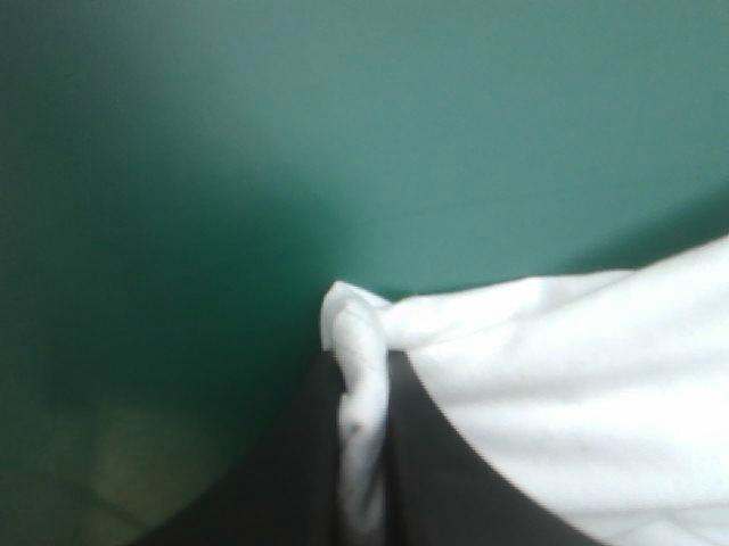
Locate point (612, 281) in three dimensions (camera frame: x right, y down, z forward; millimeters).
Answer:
(58, 8, 129)

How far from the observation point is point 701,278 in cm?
12.9

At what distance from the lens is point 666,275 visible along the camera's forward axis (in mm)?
129

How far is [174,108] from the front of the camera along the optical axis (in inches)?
4.58

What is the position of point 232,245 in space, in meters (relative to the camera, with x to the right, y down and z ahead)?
(-0.027, 0.000, 0.119)

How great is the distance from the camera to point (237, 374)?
0.121 m

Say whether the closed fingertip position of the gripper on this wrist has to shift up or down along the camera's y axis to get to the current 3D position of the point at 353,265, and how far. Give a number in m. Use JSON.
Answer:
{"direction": "up", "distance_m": 0.027}

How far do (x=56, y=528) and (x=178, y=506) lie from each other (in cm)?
2.5

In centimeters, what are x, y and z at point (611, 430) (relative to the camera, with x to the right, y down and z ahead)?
(5.7, 4.2, 12.9)

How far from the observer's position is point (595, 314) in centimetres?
12.8

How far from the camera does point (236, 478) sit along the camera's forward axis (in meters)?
0.073

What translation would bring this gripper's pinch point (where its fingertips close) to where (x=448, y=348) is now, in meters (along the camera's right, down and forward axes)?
(0.018, -0.009, 0.004)

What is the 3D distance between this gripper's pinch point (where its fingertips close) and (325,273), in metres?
0.027

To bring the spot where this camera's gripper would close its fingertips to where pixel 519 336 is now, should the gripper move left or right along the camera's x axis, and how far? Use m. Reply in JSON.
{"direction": "right", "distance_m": 0.034}

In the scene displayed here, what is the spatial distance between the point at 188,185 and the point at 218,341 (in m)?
0.034

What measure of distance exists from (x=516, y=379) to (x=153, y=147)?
9.3cm

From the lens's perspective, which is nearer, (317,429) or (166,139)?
(317,429)

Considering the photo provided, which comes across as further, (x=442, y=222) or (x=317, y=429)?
(x=442, y=222)

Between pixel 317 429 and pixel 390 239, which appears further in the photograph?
pixel 390 239

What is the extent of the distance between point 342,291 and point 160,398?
0.146ft

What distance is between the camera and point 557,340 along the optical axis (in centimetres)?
12.7

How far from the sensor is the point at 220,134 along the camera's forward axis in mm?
118

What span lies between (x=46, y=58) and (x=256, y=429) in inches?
3.44

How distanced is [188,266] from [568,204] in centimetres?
8.5

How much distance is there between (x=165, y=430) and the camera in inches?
4.74
